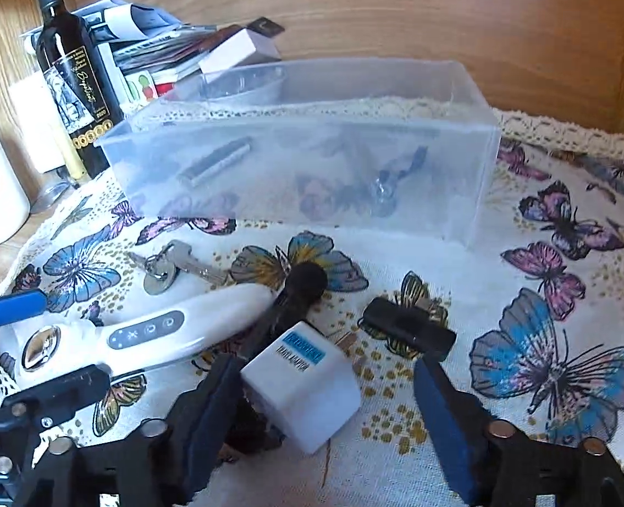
(1) does point (437,141) sit further than 0.3 m away from the lens
Answer in JSON.
Solution: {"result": false}
(2) Can you tell how far point (338,79) is from the camera? Give it in m. A rough figure will do. Answer in JSON.
Solution: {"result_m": 0.29}
(3) Note to self: check how much farther point (126,216) is from the camera than point (513,473). Give it in m. A rough figure will do. Answer in JSON.
Solution: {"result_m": 0.20}
(4) Need depth of point (522,440) from the camera. Give it in m. A rough figure will do. Answer in JSON.
Solution: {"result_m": 0.06}
(5) Give the depth of point (380,207) relative to the camera. Give it in m. A rough figure will do. Answer in JSON.
Solution: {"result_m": 0.19}
(6) Between point (338,79) and point (500,370), how far is it? Give it in m. A rough figure will do. Answer in JSON.
Solution: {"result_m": 0.28}
(7) is point (500,370) further away than 0.06 m from cam
Answer in JSON.
Solution: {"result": true}
(8) Calculate the distance from point (380,207) to point (522,440). Give it in m. A rough figure will do. Answer in JSON.
Solution: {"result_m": 0.14}
